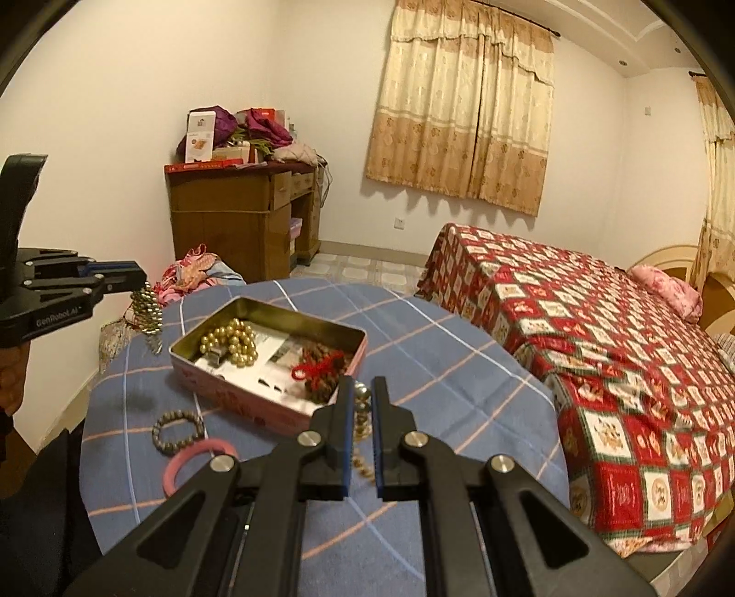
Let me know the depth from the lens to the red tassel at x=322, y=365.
approx. 29.9 cm

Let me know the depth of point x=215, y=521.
approx. 4.2 cm

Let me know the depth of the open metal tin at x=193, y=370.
approx. 25.7 cm

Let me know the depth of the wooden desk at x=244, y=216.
approx. 117.2 cm

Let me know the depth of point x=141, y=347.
approx. 30.7 cm

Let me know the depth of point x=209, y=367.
approx. 31.6 cm

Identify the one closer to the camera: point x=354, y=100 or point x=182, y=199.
point x=182, y=199

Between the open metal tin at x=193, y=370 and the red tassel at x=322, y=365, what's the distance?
approx. 14.1 cm

